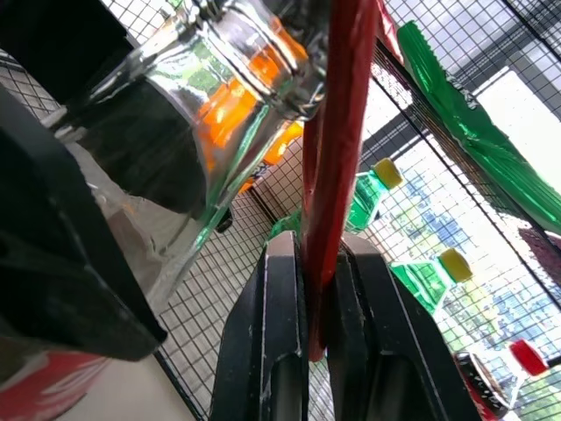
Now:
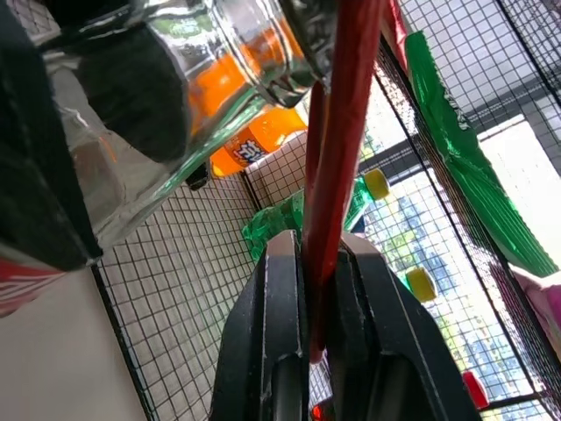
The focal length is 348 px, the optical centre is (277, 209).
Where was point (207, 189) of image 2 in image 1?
hidden
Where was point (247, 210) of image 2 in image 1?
[263, 223]
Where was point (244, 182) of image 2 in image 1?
[253, 197]
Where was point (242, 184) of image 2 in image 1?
[252, 199]
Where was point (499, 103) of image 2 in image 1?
[485, 57]
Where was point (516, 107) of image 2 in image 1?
[502, 56]
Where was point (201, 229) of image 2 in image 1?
[226, 257]
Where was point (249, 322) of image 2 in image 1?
on the gripper
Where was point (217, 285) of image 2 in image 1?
hidden
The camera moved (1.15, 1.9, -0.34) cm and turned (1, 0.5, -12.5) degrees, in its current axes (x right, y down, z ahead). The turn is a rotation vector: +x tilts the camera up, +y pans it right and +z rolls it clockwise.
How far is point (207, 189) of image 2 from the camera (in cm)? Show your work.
In image 1: hidden, so can't triangulate
Depth ≈ 35.2 cm
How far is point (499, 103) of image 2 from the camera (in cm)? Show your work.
In image 1: (485, 57)
Lens distortion: small
With the camera's turn undone = (485, 57) rotated by (-1, -0.5, 12.5) degrees = (507, 112)
Shift in y = 112 − 103 = 9 px, too small to triangulate
Depth ≈ 61.6 cm
